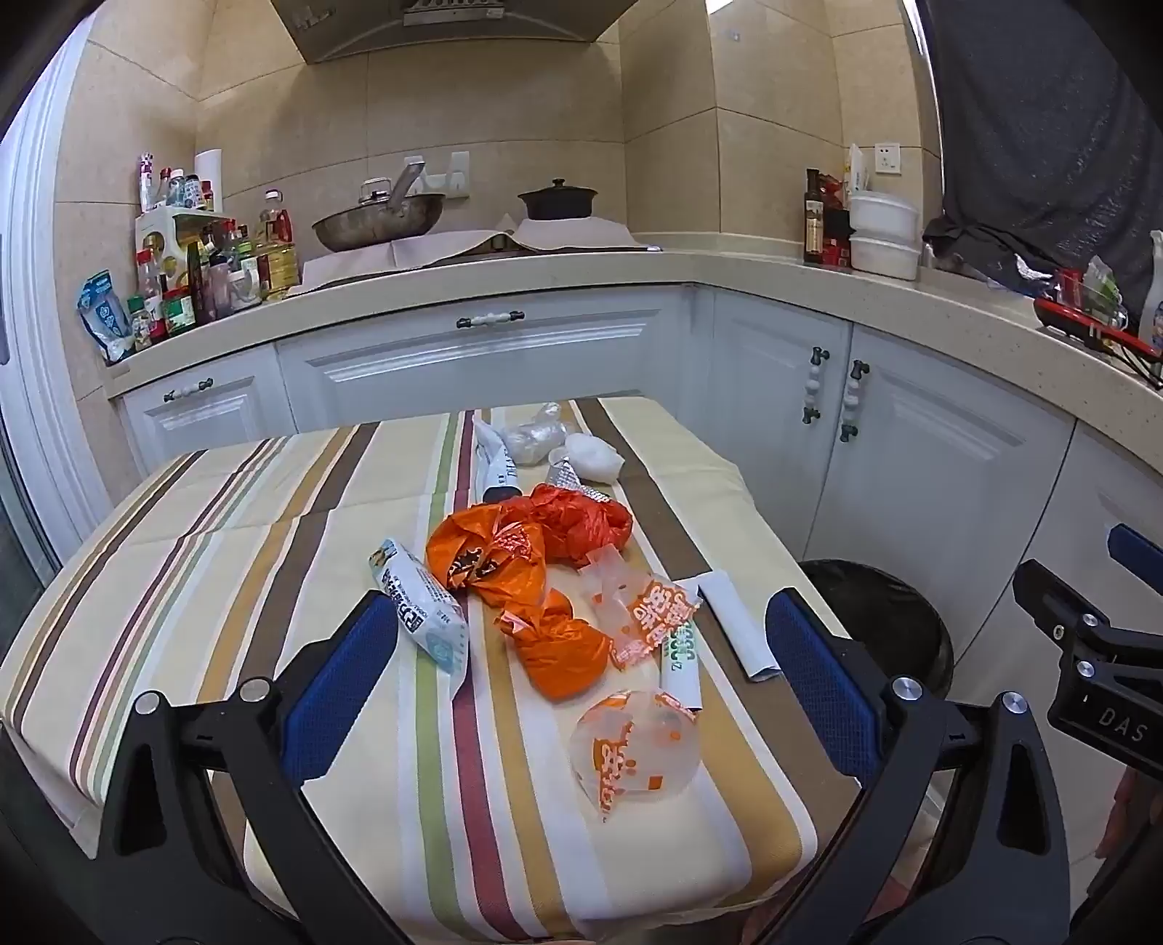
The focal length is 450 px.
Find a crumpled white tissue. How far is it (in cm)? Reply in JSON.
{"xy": [592, 453], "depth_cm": 37.3}
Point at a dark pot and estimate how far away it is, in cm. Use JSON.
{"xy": [556, 200], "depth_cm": 90.5}
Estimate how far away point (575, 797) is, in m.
0.155
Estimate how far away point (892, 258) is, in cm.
73.1
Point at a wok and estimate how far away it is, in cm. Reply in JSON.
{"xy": [379, 222], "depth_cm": 73.7}
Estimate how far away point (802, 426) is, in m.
0.656
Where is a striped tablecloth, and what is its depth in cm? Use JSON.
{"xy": [219, 552], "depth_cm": 30.0}
